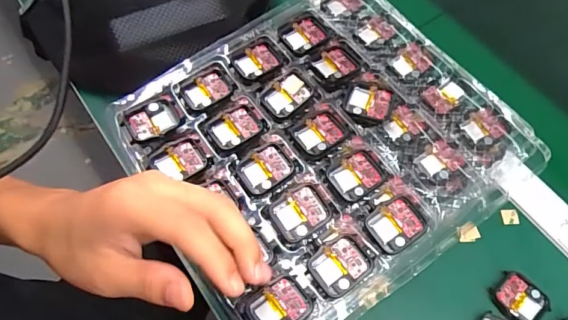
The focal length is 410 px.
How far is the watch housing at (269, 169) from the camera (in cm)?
34.5
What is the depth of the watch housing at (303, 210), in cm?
32.6
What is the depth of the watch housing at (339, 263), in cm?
31.3
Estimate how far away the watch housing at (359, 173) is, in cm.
34.0
